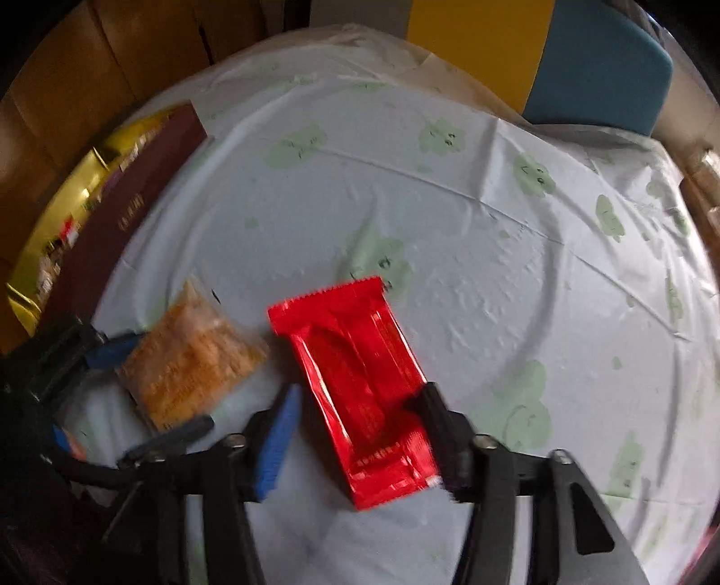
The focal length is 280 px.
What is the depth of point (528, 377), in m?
0.14
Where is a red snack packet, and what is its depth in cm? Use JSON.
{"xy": [356, 374], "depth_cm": 12.4}
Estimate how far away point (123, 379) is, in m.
0.12
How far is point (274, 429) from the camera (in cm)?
8.4
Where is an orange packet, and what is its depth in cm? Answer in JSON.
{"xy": [194, 360], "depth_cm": 12.4}
